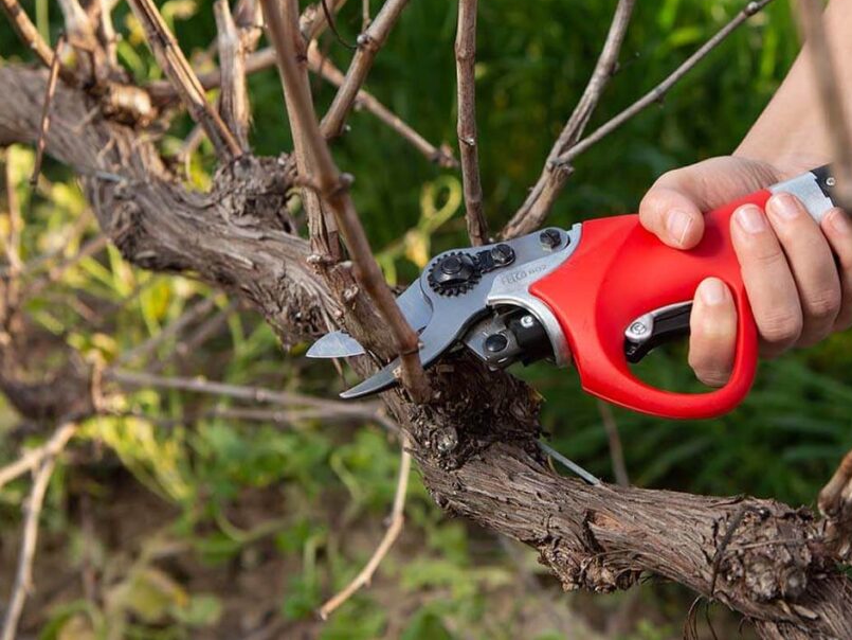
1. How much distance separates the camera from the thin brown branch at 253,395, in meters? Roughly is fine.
The thin brown branch at 253,395 is at a depth of 0.84 m.
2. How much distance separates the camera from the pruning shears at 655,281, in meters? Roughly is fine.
The pruning shears at 655,281 is at a depth of 0.62 m.
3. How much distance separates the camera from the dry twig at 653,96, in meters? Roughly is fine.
The dry twig at 653,96 is at a depth of 0.69 m.
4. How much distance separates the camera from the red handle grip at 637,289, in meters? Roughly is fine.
The red handle grip at 637,289 is at a depth of 0.62 m.
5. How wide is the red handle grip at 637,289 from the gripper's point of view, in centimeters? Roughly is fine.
The estimated width of the red handle grip at 637,289 is 8 cm.
